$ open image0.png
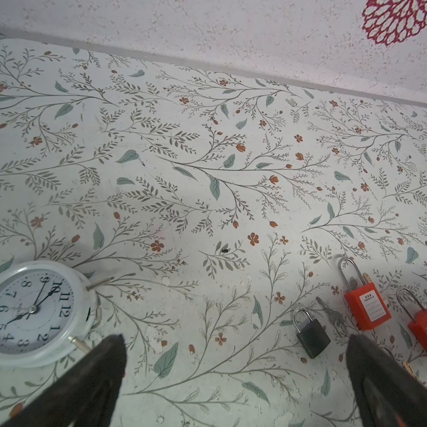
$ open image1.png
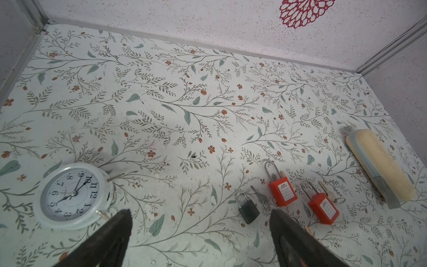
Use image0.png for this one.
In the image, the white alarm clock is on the left.
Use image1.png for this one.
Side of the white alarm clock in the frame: left.
